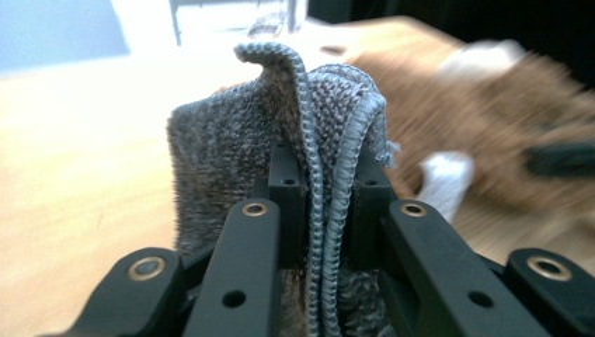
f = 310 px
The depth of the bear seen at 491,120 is 9 inches.
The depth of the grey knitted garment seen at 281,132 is 4 inches.
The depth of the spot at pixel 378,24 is 24 inches.
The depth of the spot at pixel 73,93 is 15 inches.
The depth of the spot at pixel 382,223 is 3 inches.
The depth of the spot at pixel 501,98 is 9 inches.
